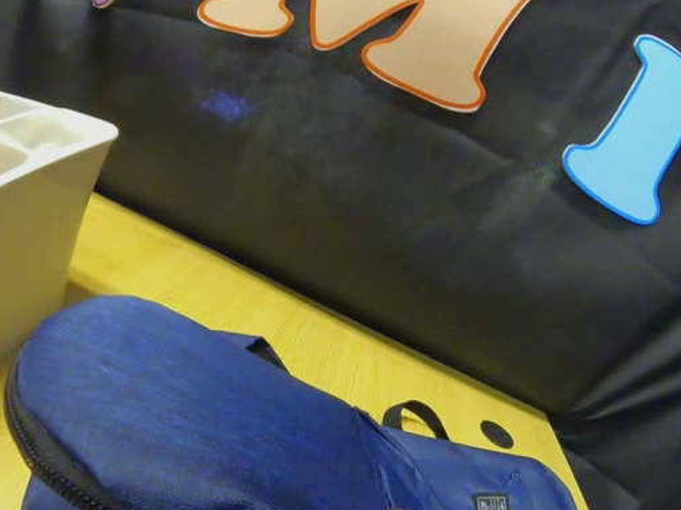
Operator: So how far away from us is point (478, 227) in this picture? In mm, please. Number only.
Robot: 514
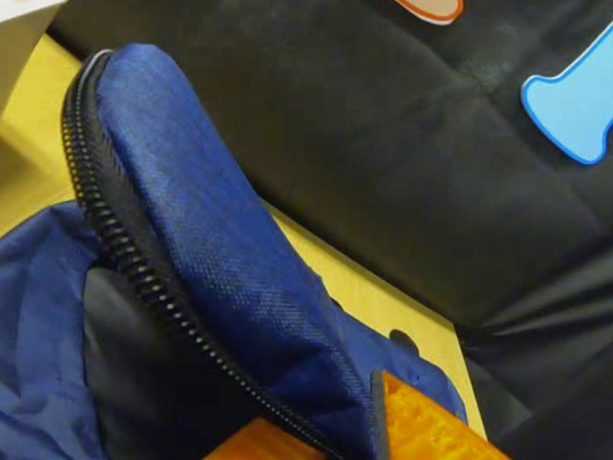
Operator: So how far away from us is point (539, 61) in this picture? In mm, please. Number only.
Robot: 403
